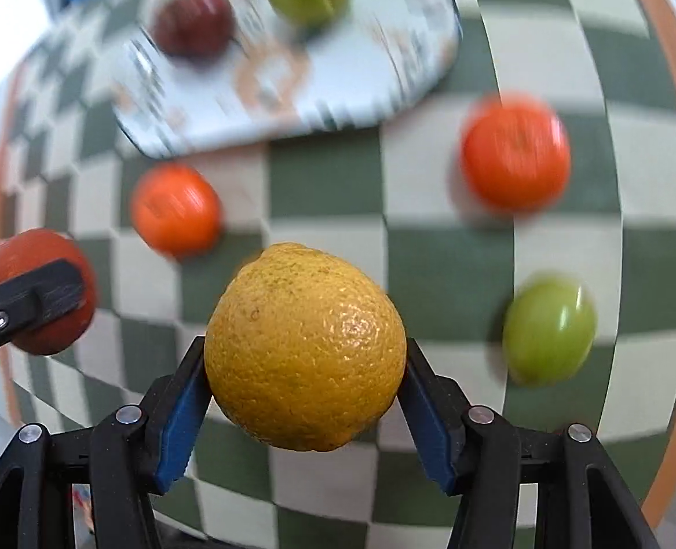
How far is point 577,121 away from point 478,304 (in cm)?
13.0

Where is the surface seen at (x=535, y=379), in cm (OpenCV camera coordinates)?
(10.5, 5.6, 16.2)

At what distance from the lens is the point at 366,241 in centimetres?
21.1

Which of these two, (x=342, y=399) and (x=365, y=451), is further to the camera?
(x=365, y=451)

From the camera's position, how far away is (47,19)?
572mm

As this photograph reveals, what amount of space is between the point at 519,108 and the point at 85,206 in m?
0.37

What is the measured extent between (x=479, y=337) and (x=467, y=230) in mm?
62

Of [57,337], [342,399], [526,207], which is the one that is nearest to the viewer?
[342,399]

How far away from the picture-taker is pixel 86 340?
0.29 meters

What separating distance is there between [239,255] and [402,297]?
11.1cm

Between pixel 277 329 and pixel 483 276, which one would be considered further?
pixel 483 276

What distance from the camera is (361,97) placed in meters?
0.19

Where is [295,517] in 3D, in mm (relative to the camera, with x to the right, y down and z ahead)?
(-28, 193, 234)

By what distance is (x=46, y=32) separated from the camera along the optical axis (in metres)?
0.33

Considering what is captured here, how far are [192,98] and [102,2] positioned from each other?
0.29 meters

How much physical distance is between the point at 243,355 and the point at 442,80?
0.20 meters

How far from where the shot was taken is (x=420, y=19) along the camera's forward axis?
181 mm

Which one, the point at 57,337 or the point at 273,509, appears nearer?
the point at 57,337

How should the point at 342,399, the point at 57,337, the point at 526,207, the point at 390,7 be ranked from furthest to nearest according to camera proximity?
1. the point at 390,7
2. the point at 526,207
3. the point at 57,337
4. the point at 342,399

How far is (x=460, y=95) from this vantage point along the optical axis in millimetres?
189

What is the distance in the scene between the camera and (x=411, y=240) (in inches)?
8.02

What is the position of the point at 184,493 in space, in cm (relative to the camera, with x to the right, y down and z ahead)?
(-13.6, 20.8, 26.6)

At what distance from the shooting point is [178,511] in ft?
0.89
